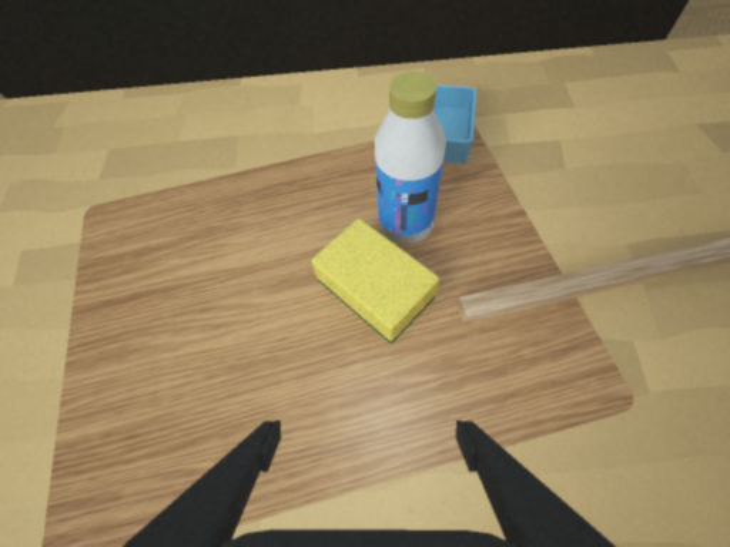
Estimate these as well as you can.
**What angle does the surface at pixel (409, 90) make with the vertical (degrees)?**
90

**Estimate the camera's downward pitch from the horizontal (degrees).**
61

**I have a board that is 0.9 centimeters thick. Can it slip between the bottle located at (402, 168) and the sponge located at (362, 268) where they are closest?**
Yes.

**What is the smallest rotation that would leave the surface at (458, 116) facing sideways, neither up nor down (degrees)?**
90

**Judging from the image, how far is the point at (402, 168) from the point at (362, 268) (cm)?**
8.3

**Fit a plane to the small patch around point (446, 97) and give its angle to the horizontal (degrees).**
90

